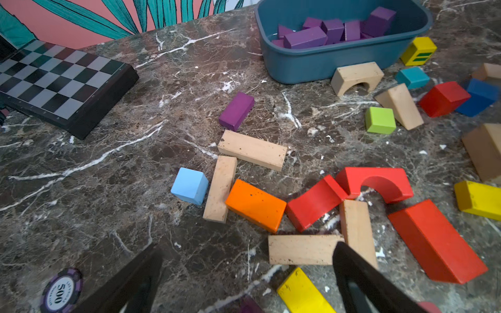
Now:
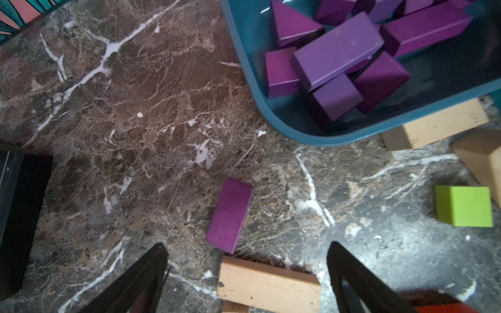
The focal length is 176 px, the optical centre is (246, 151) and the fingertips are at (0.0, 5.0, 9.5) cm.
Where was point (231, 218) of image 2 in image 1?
[237, 109]
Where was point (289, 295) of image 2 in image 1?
[265, 150]
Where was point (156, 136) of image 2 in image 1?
[202, 76]
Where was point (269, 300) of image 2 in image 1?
[251, 151]
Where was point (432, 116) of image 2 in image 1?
[354, 67]
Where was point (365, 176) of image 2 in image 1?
[322, 106]
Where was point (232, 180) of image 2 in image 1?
[241, 93]
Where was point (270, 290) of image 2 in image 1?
[253, 146]
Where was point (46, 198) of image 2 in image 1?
[124, 96]
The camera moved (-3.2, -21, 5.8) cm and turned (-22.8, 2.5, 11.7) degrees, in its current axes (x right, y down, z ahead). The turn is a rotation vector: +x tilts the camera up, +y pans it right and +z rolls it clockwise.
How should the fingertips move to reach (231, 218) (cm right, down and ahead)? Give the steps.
Same point in image 1: (237, 109)
Lens distortion: small
Without the rotation = (237, 109) rotated by (22.8, -2.5, -11.7) degrees = (208, 27)
Disparity in y = 27 - 218 = -191 px
Pixels from centre = 27 - 151 = -124 px
Depth = (focal length × move down - pixels from centre × move ahead) / disparity = (176 × (-21) - (-124) × 5.8) / (-191) = (-3696 - (-719.2)) / (-191) = -2976.8 / (-191) = 15.6 cm
Right of the camera ≈ -1.3 cm
Down from the camera ≈ 5.6 cm
From the fingertips = (right, down, depth) - fingertips = (-1.3, 5.6, 15.6) - (0.0, 5.0, 9.5) = (-1.3, 0.6, 6.1) cm
Would the fingertips close on that exact spot? no
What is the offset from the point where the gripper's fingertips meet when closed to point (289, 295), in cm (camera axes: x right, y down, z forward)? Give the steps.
Same point in image 1: (265, 150)
Lens distortion: small
Without the rotation = (265, 150) rotated by (22.8, -2.5, -11.7) degrees = (250, 73)
Disparity in y = 73 - 295 = -222 px
Pixels from centre = 73 - 151 = -78 px
Depth = (focal length × move down - pixels from centre × move ahead) / disparity = (176 × (-21) - (-78) × 5.8) / (-222) = (-3696 - (-452.4)) / (-222) = -3243.6 / (-222) = 14.6 cm
Right of the camera ≈ 3.6 cm
Down from the camera ≈ 11.3 cm
From the fingertips = (right, down, depth) - fingertips = (3.6, 11.3, 14.6) - (0.0, 5.0, 9.5) = (3.6, 6.3, 5.1) cm
Would the fingertips close on that exact spot? no
